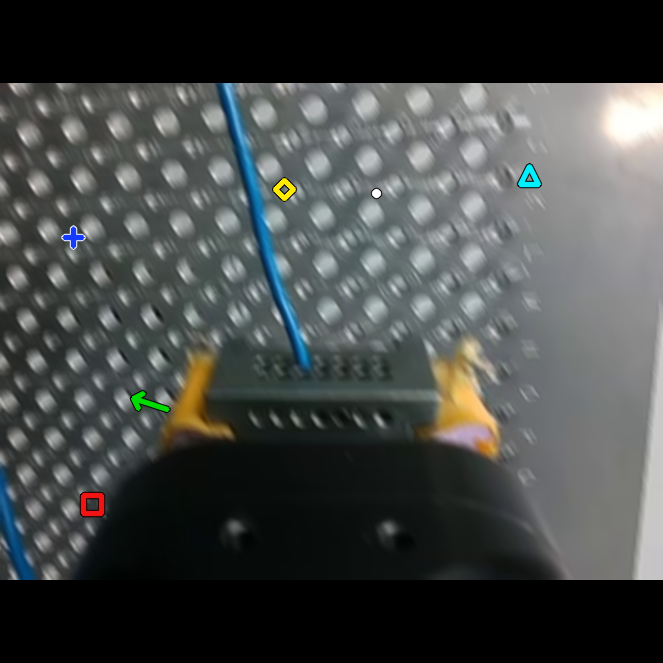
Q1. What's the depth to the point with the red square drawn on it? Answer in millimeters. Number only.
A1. 313

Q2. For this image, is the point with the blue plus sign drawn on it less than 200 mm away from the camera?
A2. no

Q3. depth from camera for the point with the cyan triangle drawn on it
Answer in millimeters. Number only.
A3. 241

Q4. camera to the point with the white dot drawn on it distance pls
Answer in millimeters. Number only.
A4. 250

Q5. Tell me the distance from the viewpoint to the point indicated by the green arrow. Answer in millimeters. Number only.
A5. 292

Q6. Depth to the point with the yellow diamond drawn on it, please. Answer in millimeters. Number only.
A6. 254

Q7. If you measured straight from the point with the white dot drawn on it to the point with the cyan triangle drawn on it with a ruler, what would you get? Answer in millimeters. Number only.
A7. 59

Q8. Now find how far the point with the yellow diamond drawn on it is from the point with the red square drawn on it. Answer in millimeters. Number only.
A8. 188

